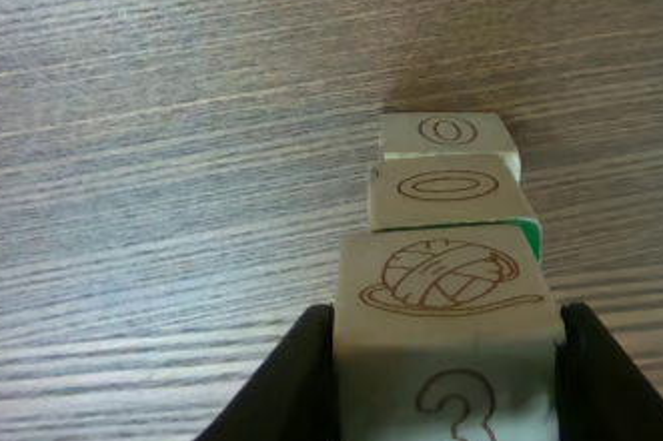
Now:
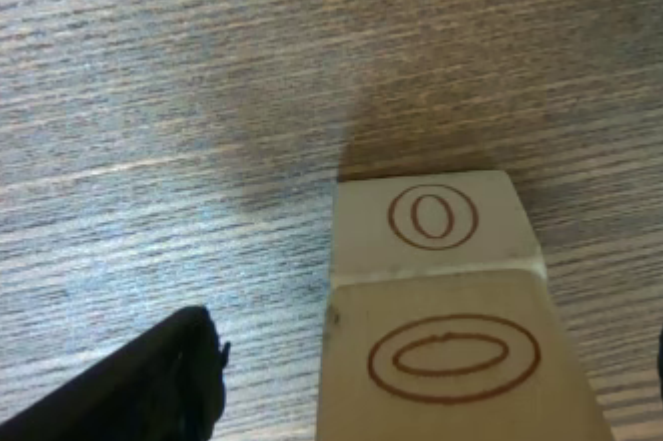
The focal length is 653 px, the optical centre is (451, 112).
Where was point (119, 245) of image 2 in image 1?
[198, 158]
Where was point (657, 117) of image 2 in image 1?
[570, 76]
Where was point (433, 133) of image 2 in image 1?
[415, 83]
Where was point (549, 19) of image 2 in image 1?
[493, 6]
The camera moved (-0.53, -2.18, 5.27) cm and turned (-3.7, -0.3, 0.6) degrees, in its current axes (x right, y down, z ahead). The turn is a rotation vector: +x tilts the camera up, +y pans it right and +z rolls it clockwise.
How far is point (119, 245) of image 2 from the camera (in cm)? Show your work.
Match in image 1: (198, 158)
Lens distortion: small
With the camera's turn undone = (198, 158) rotated by (3.7, 0.3, -0.6) degrees = (203, 118)
Shift in y = 118 - 245 = -127 px
Pixels from centre = 118 - 112 = 6 px
Depth = (focal length × move down - pixels from centre × move ahead) / shift = (653 × (-2.18) - 6 × 5.27) / (-127) = (-1423.54 - 31.62) / (-127) = -1455.16 / (-127) = 11.5 cm
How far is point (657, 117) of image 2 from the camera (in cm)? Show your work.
Match in image 1: (570, 76)
Lens distortion: small
With the camera's turn undone = (570, 76) rotated by (3.7, 0.3, -0.6) degrees = (574, 32)
Shift in y = 32 - 117 = -85 px
Pixels from centre = 32 - 112 = -80 px
Depth = (focal length × move down - pixels from centre × move ahead) / shift = (653 × (-2.18) - (-80) × 5.27) / (-85) = (-1423.54 - (-421.6)) / (-85) = -1001.94 / (-85) = 11.8 cm
